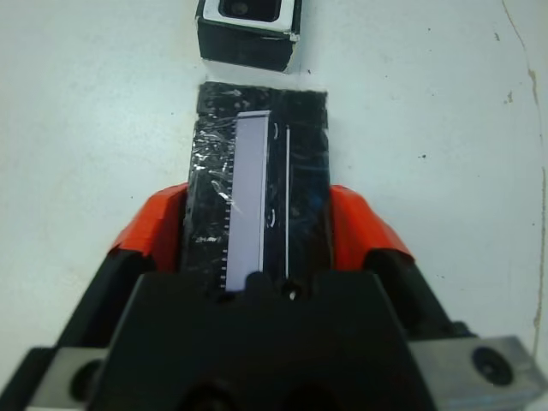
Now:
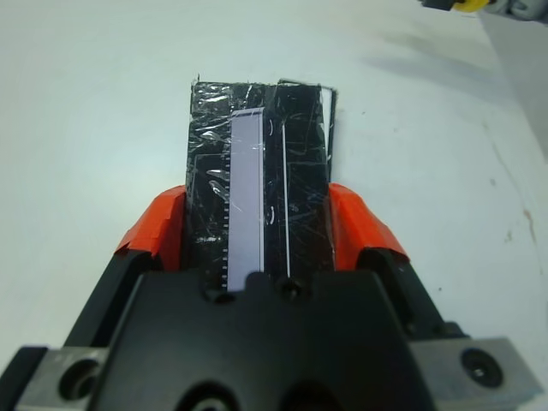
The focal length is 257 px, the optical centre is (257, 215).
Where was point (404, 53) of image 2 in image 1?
out of view
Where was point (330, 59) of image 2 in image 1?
out of view
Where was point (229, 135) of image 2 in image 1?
moved
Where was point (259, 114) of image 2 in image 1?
moved
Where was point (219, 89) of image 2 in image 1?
moved
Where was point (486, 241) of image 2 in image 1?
[484, 103]
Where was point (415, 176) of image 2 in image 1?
[408, 28]
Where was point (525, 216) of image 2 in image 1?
[528, 76]
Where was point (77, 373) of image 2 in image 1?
on the gripper
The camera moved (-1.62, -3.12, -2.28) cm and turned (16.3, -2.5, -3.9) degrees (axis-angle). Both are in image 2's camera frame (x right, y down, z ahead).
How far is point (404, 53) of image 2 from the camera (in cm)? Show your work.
Match in image 1: out of view, so can't triangulate
Depth by eye ≈ 29.3 cm
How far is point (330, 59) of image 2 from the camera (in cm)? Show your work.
Match in image 1: out of view, so can't triangulate
Depth by eye ≈ 27.9 cm
